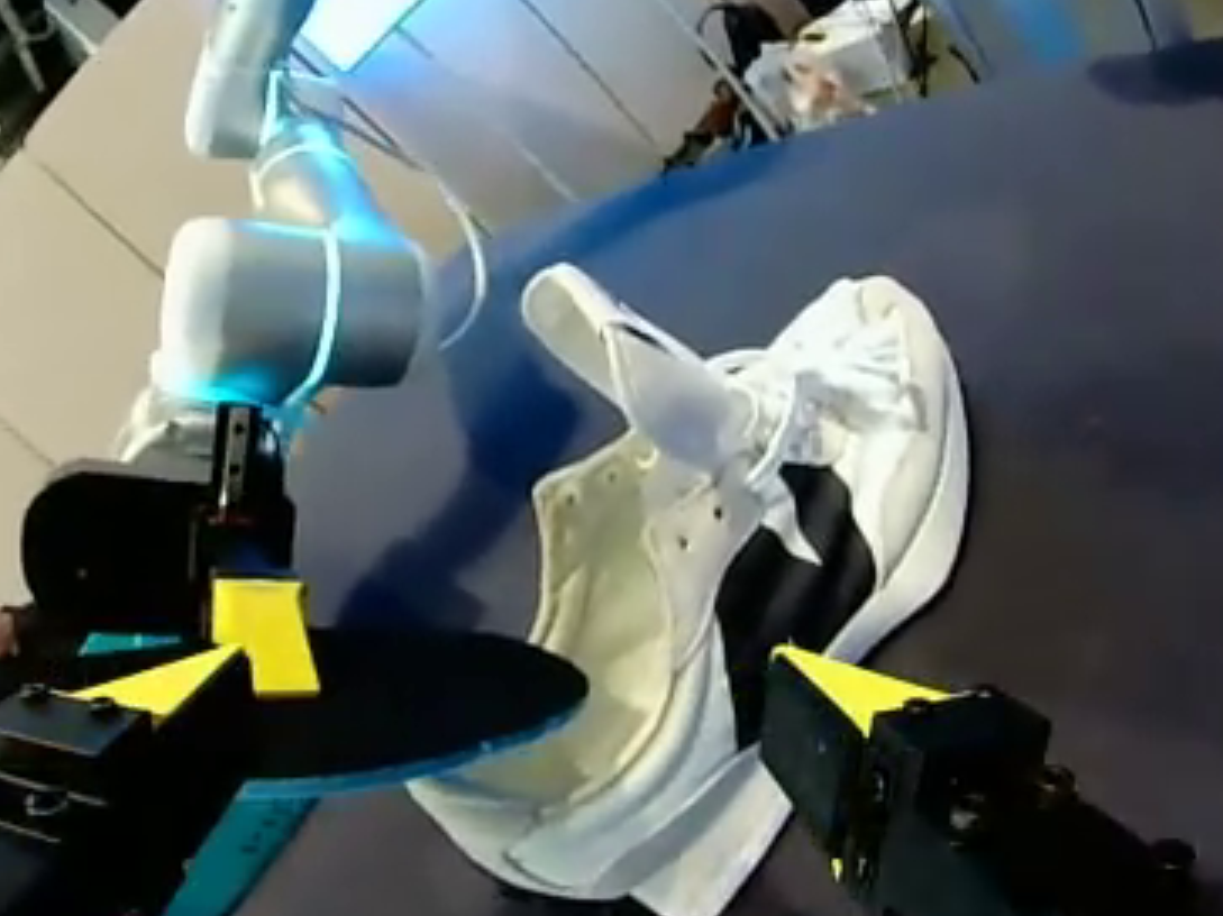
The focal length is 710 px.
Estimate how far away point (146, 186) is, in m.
2.01
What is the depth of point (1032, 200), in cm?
30.1
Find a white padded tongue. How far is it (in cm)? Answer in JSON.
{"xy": [678, 405], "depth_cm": 19.6}
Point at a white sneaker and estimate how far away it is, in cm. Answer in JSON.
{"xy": [776, 500], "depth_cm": 21.9}
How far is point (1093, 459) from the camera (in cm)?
20.3
